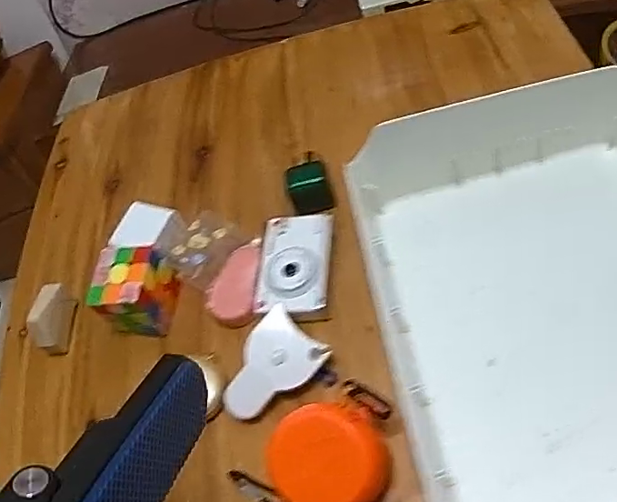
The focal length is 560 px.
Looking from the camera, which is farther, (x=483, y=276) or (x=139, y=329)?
(x=139, y=329)

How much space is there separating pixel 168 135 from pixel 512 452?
1.598 feet

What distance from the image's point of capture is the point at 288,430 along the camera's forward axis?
34.4 cm

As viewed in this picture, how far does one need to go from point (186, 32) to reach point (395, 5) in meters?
0.552

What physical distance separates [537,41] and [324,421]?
45.7 cm

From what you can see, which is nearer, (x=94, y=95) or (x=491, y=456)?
(x=491, y=456)

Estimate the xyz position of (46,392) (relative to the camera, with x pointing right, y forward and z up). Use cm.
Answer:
(-25.1, 47.6, -13.4)

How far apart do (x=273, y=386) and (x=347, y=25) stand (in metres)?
0.451

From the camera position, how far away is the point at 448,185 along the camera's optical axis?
0.463 metres

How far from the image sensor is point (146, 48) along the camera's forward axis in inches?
52.60

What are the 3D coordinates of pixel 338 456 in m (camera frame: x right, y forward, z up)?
(0.014, 0.330, -0.126)

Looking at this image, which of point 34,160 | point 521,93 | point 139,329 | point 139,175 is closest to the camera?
point 521,93

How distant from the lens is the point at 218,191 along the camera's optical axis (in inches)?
21.53

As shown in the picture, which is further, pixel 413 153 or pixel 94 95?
pixel 94 95

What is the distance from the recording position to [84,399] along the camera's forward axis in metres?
0.461

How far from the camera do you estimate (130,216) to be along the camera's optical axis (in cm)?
52.0

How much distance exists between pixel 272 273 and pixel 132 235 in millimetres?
151

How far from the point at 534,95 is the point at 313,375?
0.273 metres

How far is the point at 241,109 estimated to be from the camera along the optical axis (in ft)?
1.996

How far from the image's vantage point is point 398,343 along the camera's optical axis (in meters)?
0.359

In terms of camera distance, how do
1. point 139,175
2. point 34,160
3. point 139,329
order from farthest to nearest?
point 34,160, point 139,175, point 139,329

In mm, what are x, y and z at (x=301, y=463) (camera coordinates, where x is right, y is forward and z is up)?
(-9, 335, -132)

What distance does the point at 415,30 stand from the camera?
0.606 metres
